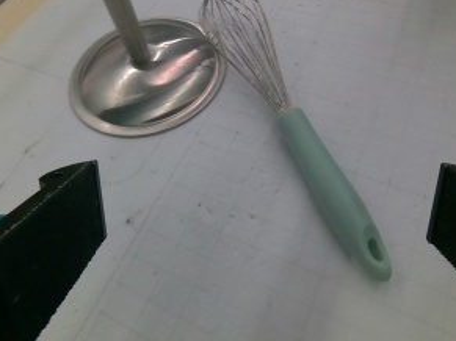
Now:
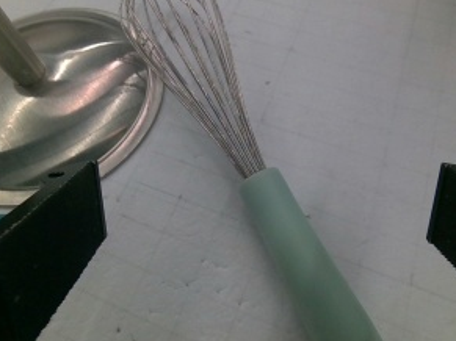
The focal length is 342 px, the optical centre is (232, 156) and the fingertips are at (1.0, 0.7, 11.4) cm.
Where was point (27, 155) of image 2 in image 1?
[139, 107]
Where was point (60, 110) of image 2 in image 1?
[159, 80]
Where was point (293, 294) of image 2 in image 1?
[310, 186]
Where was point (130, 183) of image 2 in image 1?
[205, 124]
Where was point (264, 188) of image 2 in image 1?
[292, 119]
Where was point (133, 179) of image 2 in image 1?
[207, 121]
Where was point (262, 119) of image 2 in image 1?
[292, 87]
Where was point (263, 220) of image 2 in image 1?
[291, 137]
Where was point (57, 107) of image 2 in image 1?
[157, 78]
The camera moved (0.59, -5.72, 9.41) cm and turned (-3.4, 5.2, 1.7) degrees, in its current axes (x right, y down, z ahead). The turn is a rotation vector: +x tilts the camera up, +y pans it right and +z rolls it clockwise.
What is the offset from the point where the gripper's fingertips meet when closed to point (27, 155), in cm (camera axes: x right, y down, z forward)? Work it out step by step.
In image 1: (139, 107)
Lens distortion: small
Without the rotation = (139, 107) rotated by (3.4, -5.2, -1.7) degrees = (102, 88)
Disparity in x = 102 - 27 = 75 px
Pixels from centre = 102 - 232 = -130 px
Depth = (focal length × move right - pixels from centre × move ahead) / disparity = (342 × 0.59 - (-130) × 9.41) / 75 = (201.78 - (-1223.3)) / 75 = 1425.08 / 75 = 19.0 cm
Right of the camera = (x - centre x) × depth / focal length = (27 - 232) × 19.0 / 342 = -11.4 cm
Down from the camera = (y - centre y) × depth / focal length = (155 - 156) × 19.0 / 342 = -0.1 cm
Offset = (right, down, depth) - fingertips = (-11.4, -0.1, 19.0) - (1.0, 0.7, 11.4) = (-12.4, -0.8, 7.6) cm
Would closing now pinch that exact spot? no
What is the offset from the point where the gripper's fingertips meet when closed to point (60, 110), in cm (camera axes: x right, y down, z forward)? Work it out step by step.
In image 1: (159, 80)
Lens distortion: small
Without the rotation = (159, 80) rotated by (3.4, -5.2, -1.7) degrees = (122, 59)
Disparity in x = 122 - 60 = 62 px
Pixels from centre = 122 - 232 = -110 px
Depth = (focal length × move right - pixels from centre × move ahead) / disparity = (342 × 0.59 - (-110) × 9.41) / 62 = (201.78 - (-1035.1)) / 62 = 1236.88 / 62 = 19.9 cm
Right of the camera = (x - centre x) × depth / focal length = (60 - 232) × 19.9 / 342 = -10.0 cm
Down from the camera = (y - centre y) × depth / focal length = (110 - 156) × 19.9 / 342 = -2.7 cm
Offset = (right, down, depth) - fingertips = (-10.0, -2.7, 19.9) - (1.0, 0.7, 11.4) = (-11.0, -3.4, 8.5) cm
Would closing now pinch that exact spot? no
